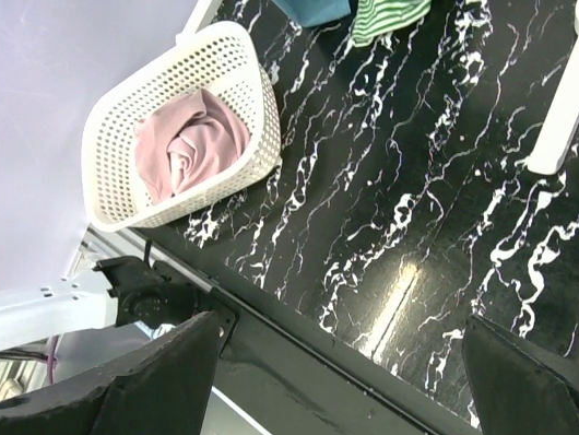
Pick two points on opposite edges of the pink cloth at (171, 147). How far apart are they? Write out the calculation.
Actual size ~ 17.7 cm
Edge pixels: (137, 165), (236, 116)
Apparent size = sqrt((236 - 137)**2 + (165 - 116)**2) = 110 px
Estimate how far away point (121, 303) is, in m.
0.521
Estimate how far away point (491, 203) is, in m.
0.488
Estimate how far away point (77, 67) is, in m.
0.678
